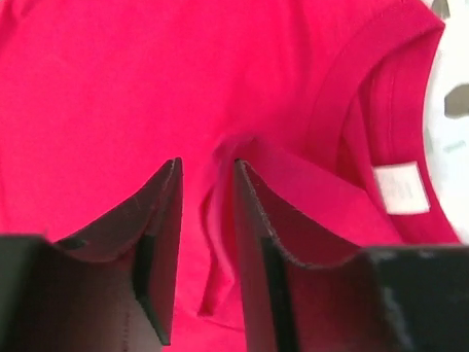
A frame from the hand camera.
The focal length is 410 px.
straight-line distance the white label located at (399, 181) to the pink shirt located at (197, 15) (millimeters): 149
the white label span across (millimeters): 21
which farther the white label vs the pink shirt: pink shirt
